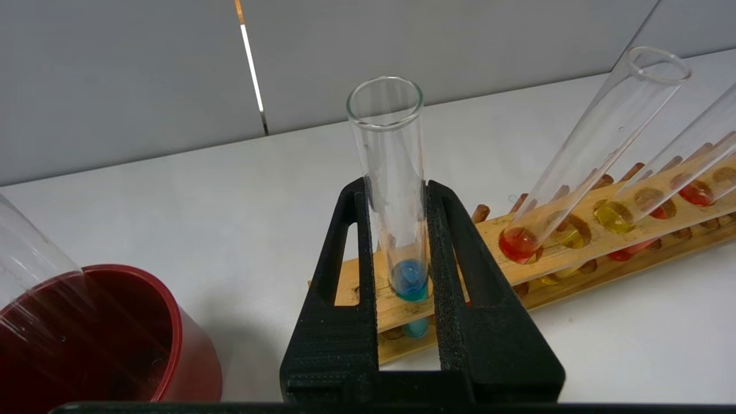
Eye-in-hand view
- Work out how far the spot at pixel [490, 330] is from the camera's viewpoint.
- 7.4 cm
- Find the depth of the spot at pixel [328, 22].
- 27.9 cm
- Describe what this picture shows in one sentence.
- A black gripper is around a clear test tube with blue at its bottom, at a wooden rack holding other tubes, with a dark red container on the left of a white surface.
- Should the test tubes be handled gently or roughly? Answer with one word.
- Gently
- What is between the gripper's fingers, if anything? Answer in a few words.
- A clear test tube
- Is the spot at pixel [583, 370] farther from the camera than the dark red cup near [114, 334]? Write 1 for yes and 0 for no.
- 1
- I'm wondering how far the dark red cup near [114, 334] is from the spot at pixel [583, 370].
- 28.0 cm
